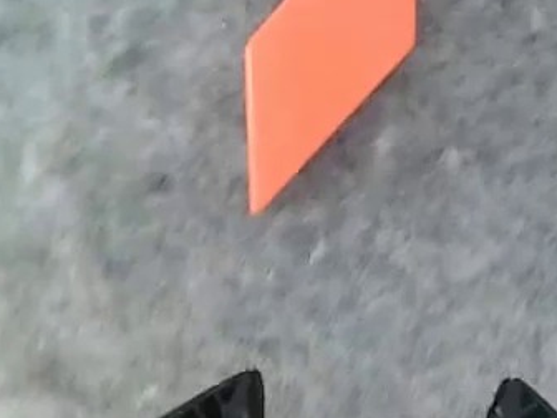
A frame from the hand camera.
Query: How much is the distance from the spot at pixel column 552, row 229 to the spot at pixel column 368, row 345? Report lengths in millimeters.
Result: roughly 48mm
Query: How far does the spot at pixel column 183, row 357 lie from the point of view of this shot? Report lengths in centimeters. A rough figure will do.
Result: Roughly 17cm.
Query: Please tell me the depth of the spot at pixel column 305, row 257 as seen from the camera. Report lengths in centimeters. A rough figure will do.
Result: It's about 17cm away.
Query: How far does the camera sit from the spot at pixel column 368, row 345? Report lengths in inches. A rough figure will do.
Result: Close to 7in.
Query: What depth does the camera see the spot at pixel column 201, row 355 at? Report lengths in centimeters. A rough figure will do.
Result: Approximately 17cm.
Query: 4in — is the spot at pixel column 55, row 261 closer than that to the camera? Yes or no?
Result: no
